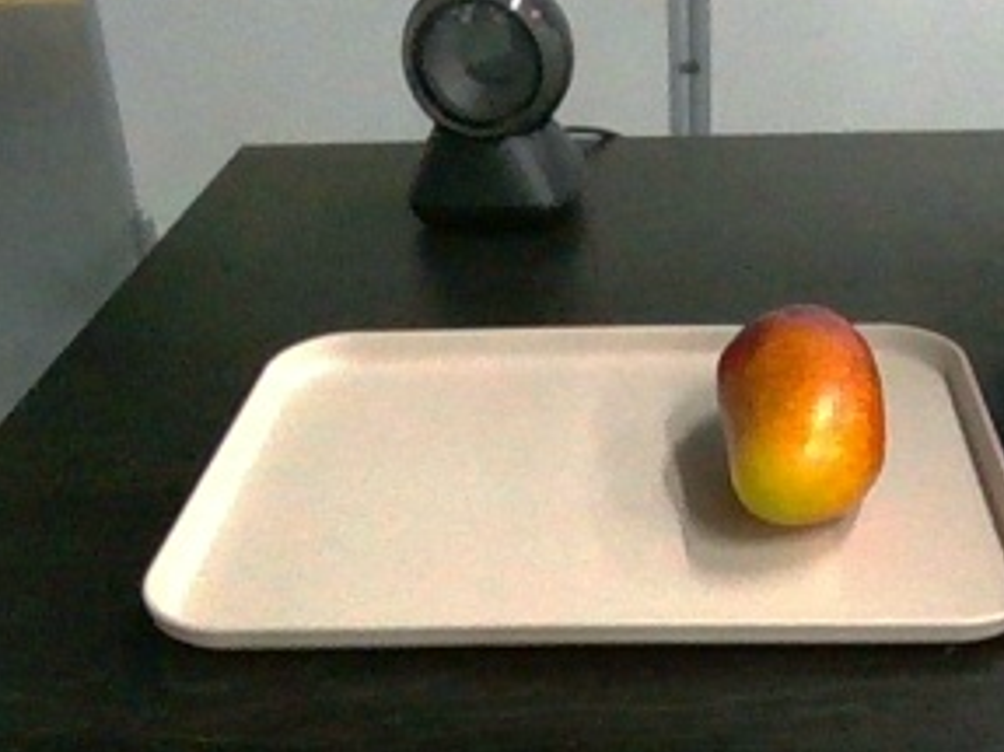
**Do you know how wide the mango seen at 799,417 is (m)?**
0.059 m

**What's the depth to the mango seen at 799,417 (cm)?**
48.3 cm

